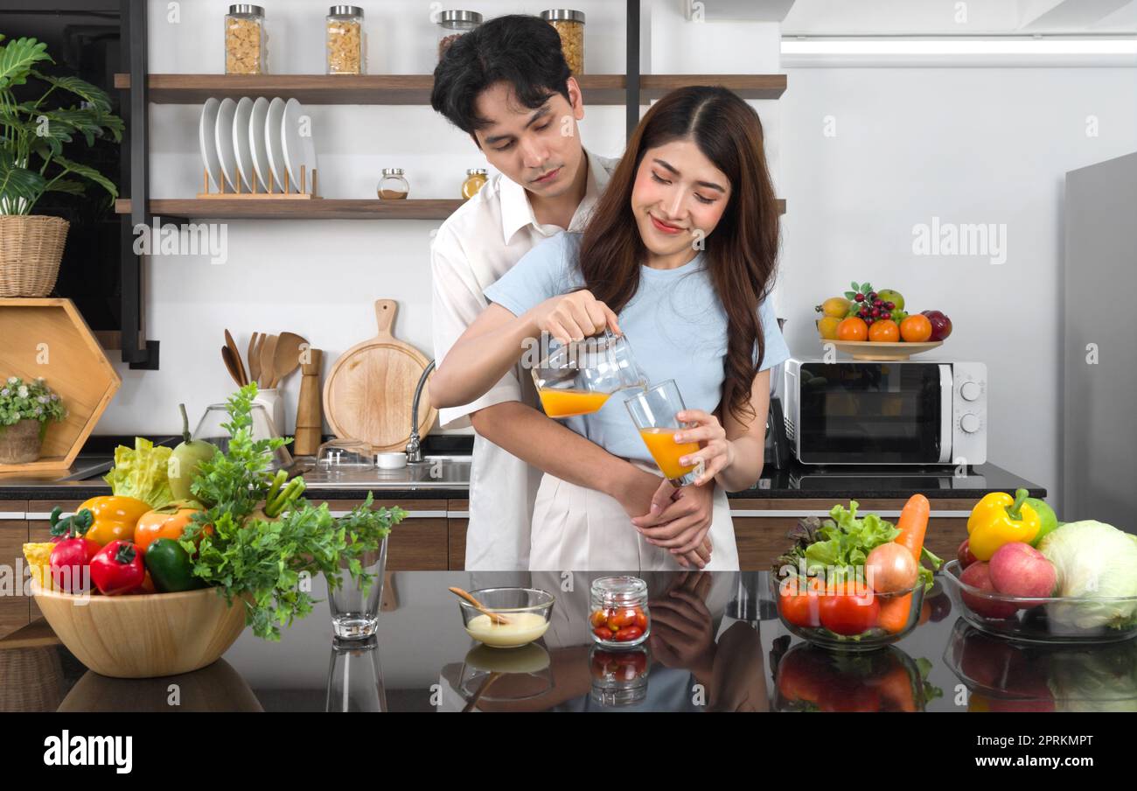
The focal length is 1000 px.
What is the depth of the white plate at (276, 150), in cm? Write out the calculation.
Opposite edges: (275, 97), (277, 188)
Real span ≈ 28.4 cm
Span in pixels = √((277 - 275)² + (188 - 97)²) = 91 px
Depth = focal length × real span / span in pixels = 1000 × 28.4 / 91 = 312.1 cm
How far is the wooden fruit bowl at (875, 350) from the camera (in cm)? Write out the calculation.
Opposite edges: (822, 346), (939, 347)
Real span ≈ 35.2 cm
Span in pixels = √((939 - 822)² + (347 - 346)²) = 117 px
Depth = focal length × real span / span in pixels = 1000 × 35.2 / 117 = 300.9 cm
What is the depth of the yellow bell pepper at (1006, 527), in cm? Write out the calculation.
Opposite edges: (967, 526), (1040, 526)
Real span ≈ 9.4 cm
Span in pixels = 1040 - 967 = 73 px
Depth = focal length × real span / span in pixels = 1000 × 9.4 / 73 = 128.8 cm
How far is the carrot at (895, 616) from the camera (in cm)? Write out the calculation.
Opposite edges: (895, 596), (895, 634)
Real span ≈ 4.5 cm
Span in pixels = 634 - 596 = 38 px
Depth = focal length × real span / span in pixels = 1000 × 4.5 / 38 = 118.4 cm
